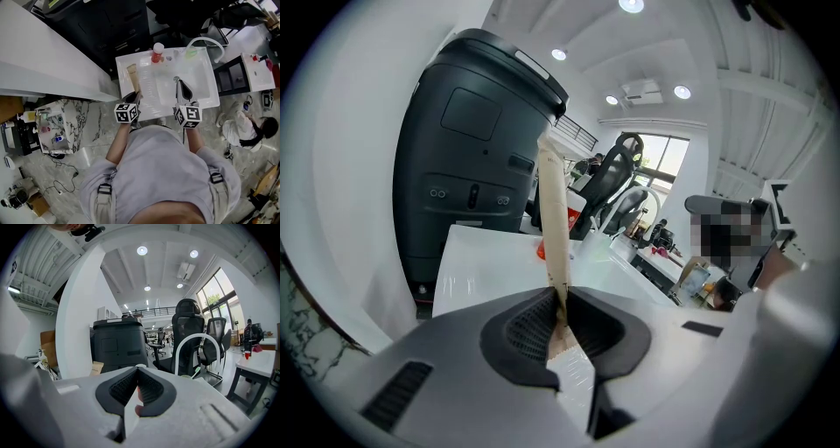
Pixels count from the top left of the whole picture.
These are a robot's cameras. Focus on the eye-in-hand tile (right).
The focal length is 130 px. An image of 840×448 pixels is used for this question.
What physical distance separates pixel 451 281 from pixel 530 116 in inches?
20.71

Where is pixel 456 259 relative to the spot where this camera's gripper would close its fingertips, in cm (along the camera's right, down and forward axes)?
(-22.0, 1.8, 12.1)

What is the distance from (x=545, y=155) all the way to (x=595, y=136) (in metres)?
7.159

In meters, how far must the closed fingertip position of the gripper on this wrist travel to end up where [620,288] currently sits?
0.489

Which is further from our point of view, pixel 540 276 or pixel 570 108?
pixel 570 108

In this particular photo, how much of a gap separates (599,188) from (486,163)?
0.579 m

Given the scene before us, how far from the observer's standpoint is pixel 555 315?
0.097 metres

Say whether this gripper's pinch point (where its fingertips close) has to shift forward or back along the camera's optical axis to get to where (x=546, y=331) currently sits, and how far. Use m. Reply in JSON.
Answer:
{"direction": "back", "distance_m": 0.026}

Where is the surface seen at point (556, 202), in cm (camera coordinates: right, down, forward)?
(-0.3, -1.8, 10.4)

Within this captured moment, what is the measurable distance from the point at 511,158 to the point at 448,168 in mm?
208

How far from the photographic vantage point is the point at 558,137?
496.8 cm

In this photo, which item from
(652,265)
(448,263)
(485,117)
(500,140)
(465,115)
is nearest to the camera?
(448,263)

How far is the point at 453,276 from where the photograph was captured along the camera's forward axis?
19.8 cm

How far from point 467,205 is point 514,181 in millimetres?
191

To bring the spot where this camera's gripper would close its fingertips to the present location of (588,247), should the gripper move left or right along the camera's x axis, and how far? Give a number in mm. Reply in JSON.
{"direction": "right", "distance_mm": 96}

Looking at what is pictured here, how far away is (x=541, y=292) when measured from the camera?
9.1 cm

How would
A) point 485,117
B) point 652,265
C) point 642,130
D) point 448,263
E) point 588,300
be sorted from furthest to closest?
1. point 642,130
2. point 652,265
3. point 485,117
4. point 448,263
5. point 588,300

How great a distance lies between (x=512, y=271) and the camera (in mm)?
299

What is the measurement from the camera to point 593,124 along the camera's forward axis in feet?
17.318

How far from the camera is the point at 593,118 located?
5.119 m

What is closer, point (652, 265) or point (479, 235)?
point (479, 235)

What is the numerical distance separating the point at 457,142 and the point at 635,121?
6.441m

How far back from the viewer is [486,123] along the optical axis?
308mm

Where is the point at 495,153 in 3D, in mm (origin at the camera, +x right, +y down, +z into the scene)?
(-208, -236, 375)

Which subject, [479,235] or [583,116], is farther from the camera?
[583,116]

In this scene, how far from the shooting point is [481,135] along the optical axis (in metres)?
0.317

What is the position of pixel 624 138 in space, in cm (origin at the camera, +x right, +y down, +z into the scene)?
(36.7, -49.9, 63.3)
